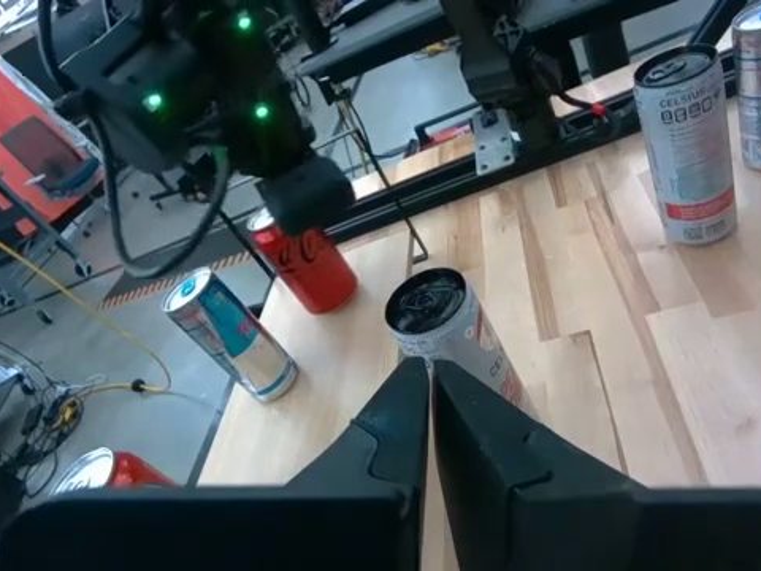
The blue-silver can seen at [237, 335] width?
Close to 5.2 centimeters.
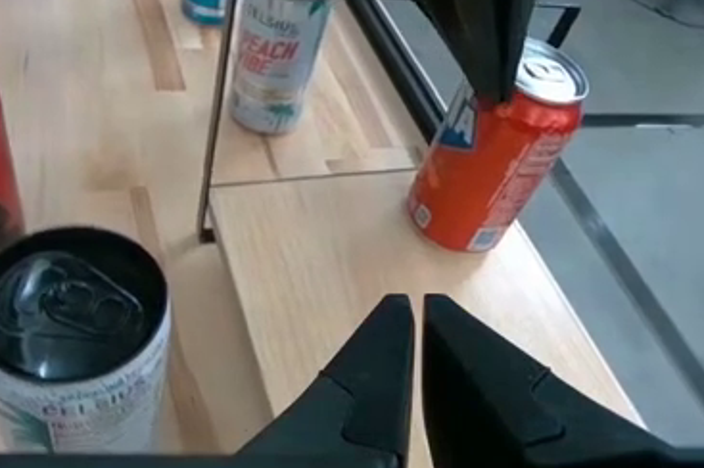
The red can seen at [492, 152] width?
Close to 6.2 centimeters.
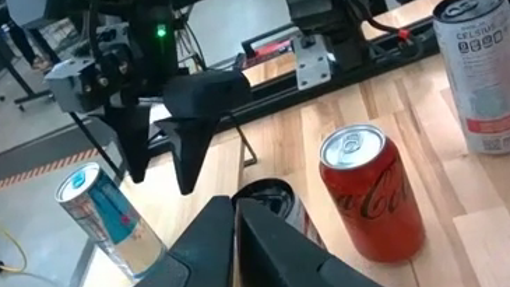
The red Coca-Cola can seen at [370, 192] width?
Close to 6.0 centimeters.
